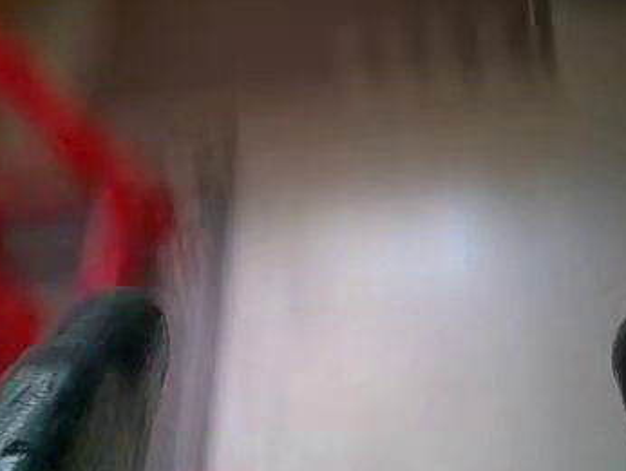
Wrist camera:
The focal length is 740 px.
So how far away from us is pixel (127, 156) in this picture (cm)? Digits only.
101.2
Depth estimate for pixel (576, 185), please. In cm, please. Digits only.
82.9
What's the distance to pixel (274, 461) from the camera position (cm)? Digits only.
76.0
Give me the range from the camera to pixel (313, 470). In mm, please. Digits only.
747
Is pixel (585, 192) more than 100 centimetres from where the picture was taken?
nope
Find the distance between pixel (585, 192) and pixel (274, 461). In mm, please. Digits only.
456
